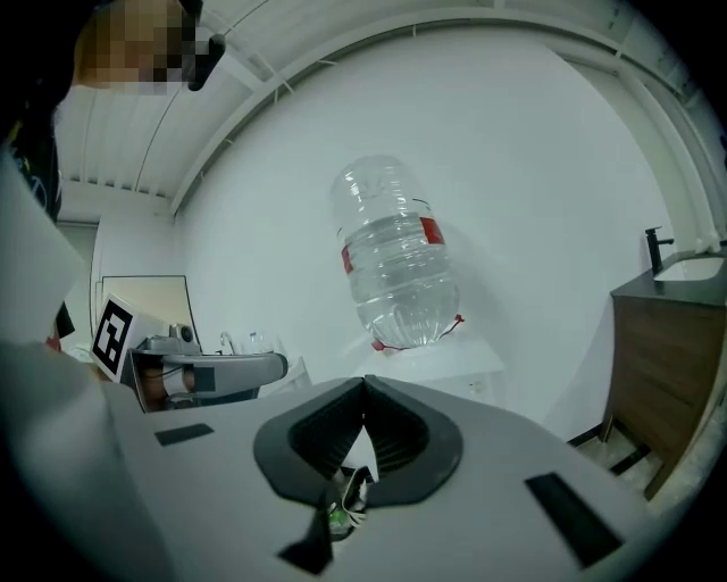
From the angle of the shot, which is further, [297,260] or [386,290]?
[297,260]

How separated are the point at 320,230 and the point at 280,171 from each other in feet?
1.699

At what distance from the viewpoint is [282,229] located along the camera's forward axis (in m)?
0.786

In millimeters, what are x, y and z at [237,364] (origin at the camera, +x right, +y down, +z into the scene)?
(-103, 60, 114)

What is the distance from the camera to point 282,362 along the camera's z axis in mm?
139

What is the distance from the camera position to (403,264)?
0.980 ft

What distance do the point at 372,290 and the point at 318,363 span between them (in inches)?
21.78

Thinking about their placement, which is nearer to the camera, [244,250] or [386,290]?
[386,290]

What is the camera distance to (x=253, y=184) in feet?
2.897

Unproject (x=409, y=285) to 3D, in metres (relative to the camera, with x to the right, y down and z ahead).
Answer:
(0.078, -0.008, 0.297)

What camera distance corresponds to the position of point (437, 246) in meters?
0.312

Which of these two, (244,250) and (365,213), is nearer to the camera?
(365,213)

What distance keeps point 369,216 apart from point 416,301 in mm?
186

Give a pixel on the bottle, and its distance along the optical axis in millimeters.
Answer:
[397, 256], 303 millimeters

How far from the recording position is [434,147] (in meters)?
0.522

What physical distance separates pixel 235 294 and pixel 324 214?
76.4cm

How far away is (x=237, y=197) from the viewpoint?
940mm

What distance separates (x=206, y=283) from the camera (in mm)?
1084
